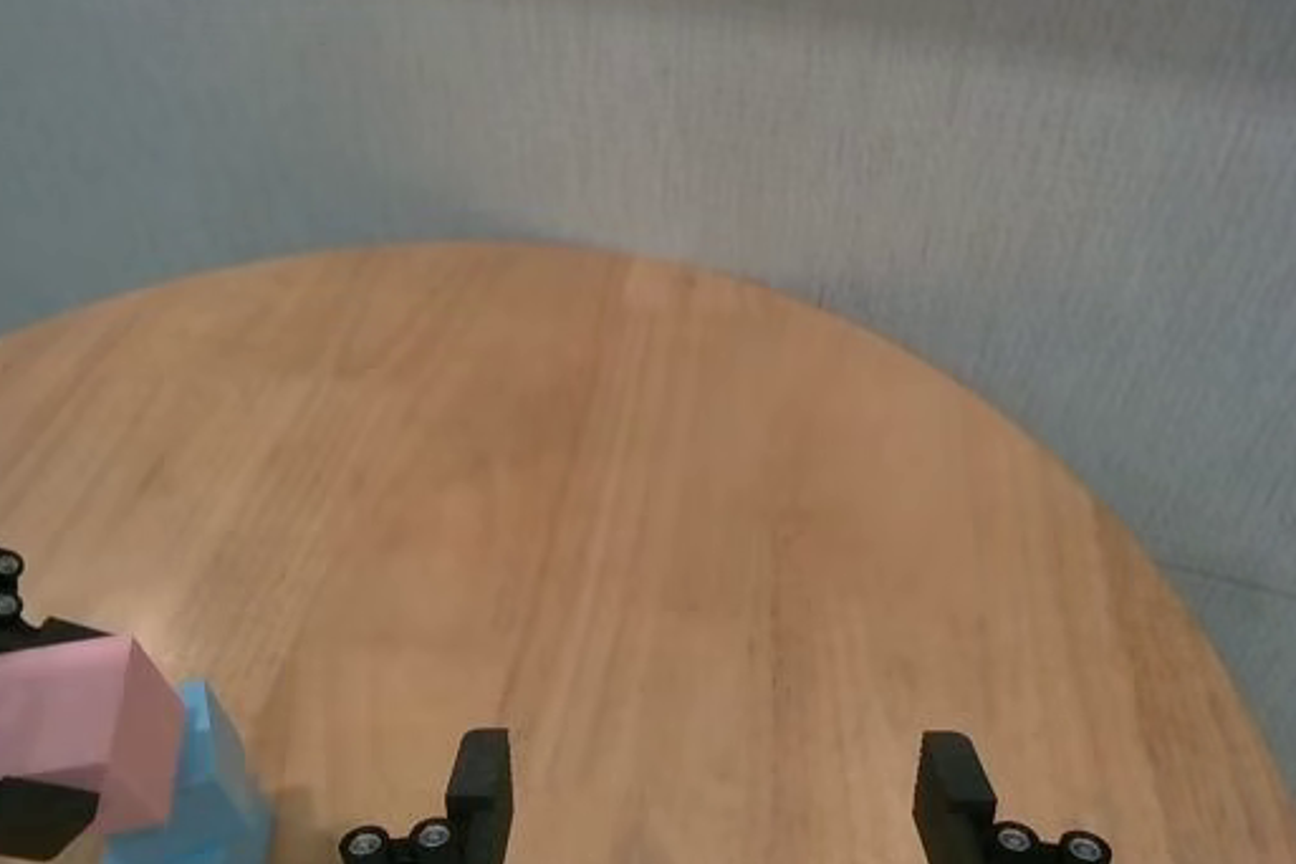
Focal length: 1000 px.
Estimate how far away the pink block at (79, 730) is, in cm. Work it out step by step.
Real span ≈ 3.1 cm
Endpoints: (62, 785), (108, 638)
Span in pixels = √((108 - 62)² + (785 - 638)²) = 154 px
Depth = focal length × real span / span in pixels = 1000 × 3.1 / 154 = 20.1 cm
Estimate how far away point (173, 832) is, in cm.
24.5
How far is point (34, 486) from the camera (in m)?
0.394
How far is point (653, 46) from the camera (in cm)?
41.4
